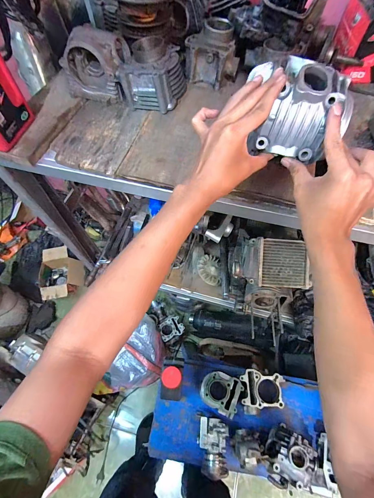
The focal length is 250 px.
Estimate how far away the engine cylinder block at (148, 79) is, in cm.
52.3
